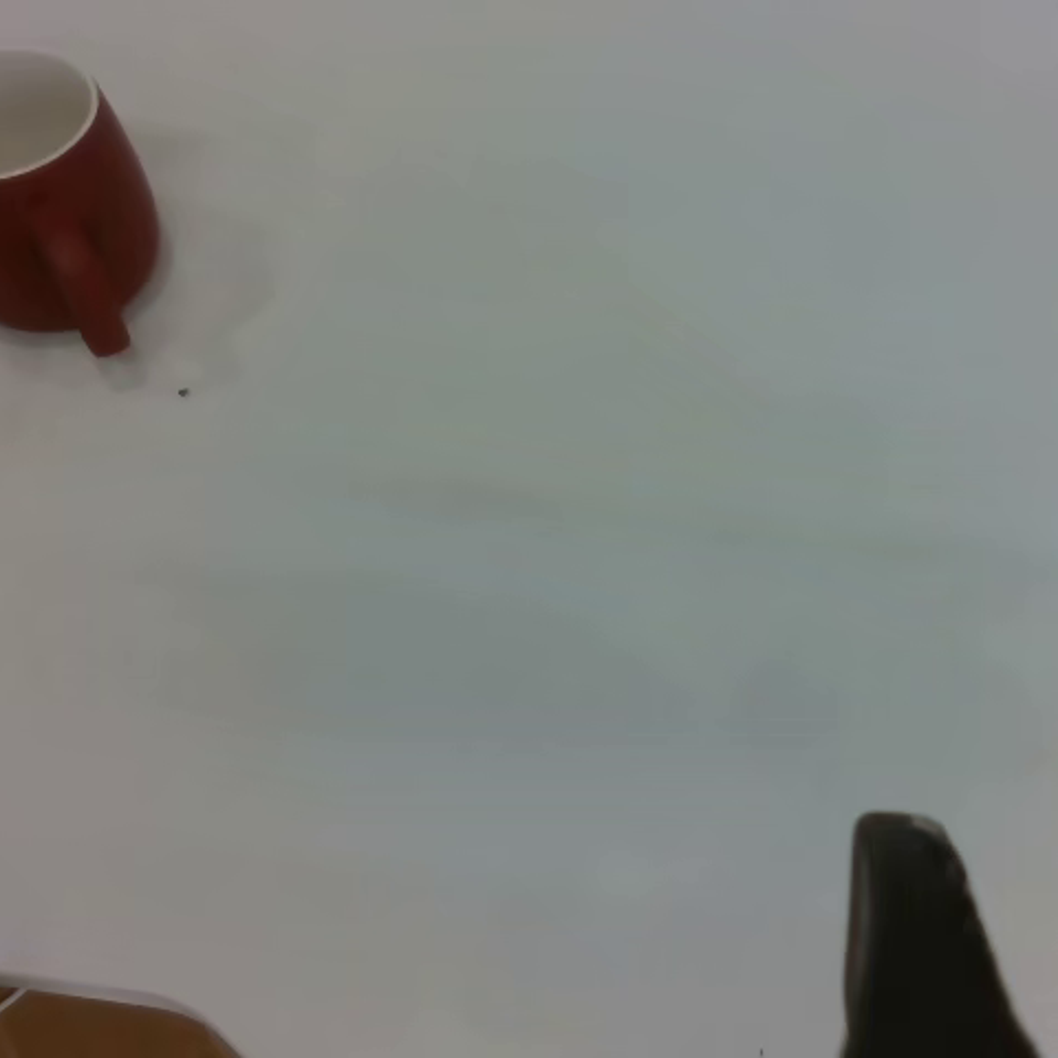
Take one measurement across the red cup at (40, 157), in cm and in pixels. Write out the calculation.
True size ≈ 10.8 cm
Endpoints: (40, 54), (40, 329)
Size in pixels = 329 - 54 = 275 px
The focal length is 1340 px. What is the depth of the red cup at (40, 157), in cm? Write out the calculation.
Depth = focal length * true size / size in pixels = 1340 * 10.8 / 275 = 52.6 cm
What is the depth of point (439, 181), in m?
0.62
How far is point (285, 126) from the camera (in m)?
0.63
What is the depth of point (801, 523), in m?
0.53
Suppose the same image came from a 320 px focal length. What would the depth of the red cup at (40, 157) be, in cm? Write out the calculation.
Depth = focal length * true size / size in pixels = 320 * 10.8 / 275 = 12.6 cm
